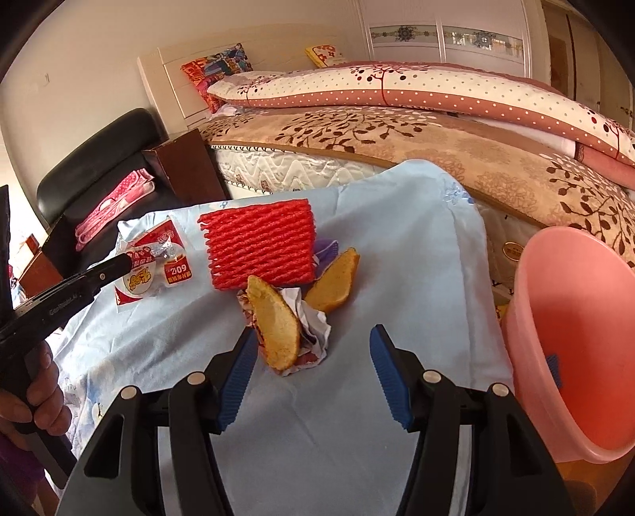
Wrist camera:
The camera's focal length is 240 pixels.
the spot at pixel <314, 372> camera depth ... 15.0cm
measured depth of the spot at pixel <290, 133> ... 53.4cm
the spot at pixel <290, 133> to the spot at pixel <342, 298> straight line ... 51.0cm
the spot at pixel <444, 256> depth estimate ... 18.9cm
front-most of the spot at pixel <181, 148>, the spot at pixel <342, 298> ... The spot at pixel <342, 298>
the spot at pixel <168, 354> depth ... 17.7cm
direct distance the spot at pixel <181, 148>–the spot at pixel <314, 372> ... 86.2cm
